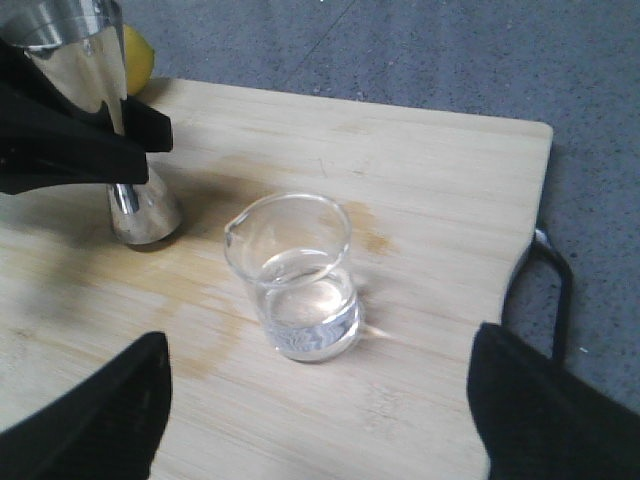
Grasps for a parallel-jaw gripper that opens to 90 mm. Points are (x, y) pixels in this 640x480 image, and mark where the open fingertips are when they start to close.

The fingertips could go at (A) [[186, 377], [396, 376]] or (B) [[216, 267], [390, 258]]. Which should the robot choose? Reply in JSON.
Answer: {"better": "B", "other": "misses"}

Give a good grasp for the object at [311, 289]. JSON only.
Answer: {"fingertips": [[216, 301], [379, 253]]}

